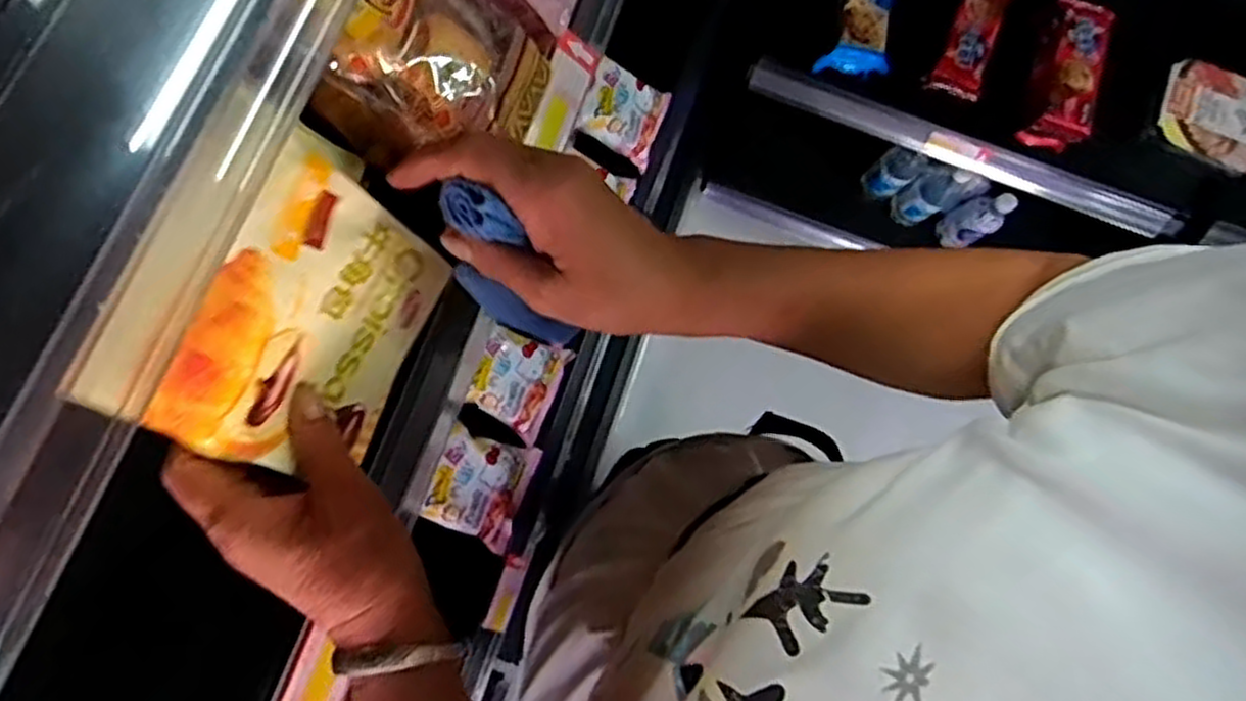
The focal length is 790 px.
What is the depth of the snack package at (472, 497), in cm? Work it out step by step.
Edges: (533, 448), (495, 554)
True size ≈ 13.9 cm
Size in pixels = √((533 - 495)² + (554 - 448)²) = 113 px
Depth = focal length · true size / size in pixels = 790 · 13.9 / 113 = 97.2 cm
